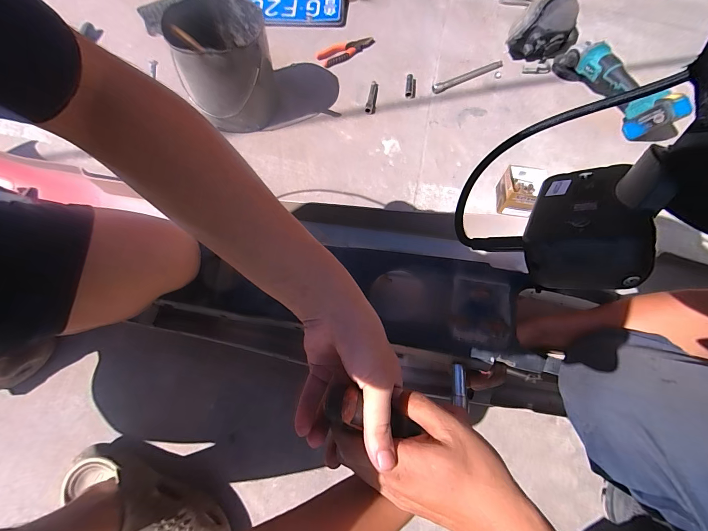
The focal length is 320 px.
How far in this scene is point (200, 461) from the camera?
55.4 centimetres

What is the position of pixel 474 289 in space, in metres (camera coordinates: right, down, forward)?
(0.172, 0.035, 0.452)

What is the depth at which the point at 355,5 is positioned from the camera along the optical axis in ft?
3.556

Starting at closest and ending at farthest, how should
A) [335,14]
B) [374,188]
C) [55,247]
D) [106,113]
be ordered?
[106,113] < [55,247] < [374,188] < [335,14]

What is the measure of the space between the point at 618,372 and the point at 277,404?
51.9 centimetres

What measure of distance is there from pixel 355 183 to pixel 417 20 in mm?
720

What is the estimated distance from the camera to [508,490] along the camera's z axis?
0.724ft

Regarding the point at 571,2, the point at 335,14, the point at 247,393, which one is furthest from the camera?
the point at 335,14

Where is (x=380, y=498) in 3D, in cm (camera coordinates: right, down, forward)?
(2.1, 19.1, 25.9)

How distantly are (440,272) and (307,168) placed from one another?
52.2 cm

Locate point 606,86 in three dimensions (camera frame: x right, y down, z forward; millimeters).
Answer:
(695, -493, 870)

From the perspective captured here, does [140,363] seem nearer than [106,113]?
No

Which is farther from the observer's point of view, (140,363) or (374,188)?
(374,188)

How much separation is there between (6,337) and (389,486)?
1.660 feet

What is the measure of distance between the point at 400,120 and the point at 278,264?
788mm

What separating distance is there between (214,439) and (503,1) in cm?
152.4

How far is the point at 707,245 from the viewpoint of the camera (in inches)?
28.60

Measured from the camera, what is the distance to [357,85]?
0.958m

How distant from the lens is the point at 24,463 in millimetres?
552

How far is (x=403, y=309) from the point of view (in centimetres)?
45.6

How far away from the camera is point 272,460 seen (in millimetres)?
552

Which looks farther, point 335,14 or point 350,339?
point 335,14

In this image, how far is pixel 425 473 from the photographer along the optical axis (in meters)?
0.222
